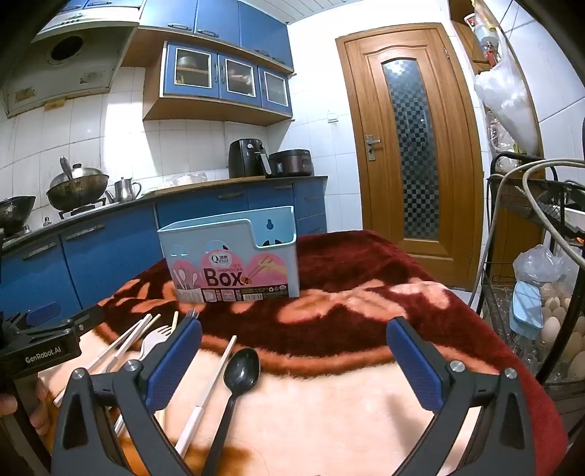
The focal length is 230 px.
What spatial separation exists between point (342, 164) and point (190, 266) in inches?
57.61

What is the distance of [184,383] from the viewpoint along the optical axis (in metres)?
0.146

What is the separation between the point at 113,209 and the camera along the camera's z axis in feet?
1.807

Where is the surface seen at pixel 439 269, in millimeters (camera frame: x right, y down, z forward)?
(991, 105, 1286)

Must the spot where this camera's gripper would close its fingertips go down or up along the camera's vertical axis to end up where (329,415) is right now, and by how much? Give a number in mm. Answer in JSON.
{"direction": "down", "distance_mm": 65}

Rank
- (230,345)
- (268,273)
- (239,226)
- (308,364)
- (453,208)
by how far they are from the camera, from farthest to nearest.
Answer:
(453,208)
(268,273)
(239,226)
(230,345)
(308,364)

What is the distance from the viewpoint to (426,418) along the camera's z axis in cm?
9.2

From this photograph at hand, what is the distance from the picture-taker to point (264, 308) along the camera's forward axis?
259 millimetres

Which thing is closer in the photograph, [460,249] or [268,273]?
[268,273]

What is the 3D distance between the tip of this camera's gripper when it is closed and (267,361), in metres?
0.069

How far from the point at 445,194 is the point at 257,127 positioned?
1524mm

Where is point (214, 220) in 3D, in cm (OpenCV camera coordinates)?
(-11.7, -5.0, 31.8)

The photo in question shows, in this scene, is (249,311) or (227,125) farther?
(227,125)

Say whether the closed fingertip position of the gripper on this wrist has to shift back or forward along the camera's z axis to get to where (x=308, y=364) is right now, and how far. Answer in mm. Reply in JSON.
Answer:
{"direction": "forward", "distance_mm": 32}

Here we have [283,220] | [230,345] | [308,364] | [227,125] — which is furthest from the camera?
[227,125]

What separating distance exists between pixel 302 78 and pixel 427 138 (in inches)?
42.23

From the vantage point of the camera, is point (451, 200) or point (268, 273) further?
point (451, 200)

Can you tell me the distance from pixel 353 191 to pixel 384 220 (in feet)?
0.978

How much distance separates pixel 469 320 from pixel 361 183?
1433mm

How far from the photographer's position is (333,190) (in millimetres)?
1595

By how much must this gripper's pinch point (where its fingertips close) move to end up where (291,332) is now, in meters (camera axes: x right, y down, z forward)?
(-0.003, 0.039, 0.078)

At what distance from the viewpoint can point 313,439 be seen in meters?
0.098

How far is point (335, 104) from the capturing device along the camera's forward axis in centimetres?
135.2

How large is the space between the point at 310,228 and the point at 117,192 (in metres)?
1.221

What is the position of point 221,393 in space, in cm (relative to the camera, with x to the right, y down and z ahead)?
(-5.4, 10.4, 13.9)

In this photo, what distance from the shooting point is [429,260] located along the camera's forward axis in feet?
4.323

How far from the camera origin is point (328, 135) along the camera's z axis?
1473 millimetres
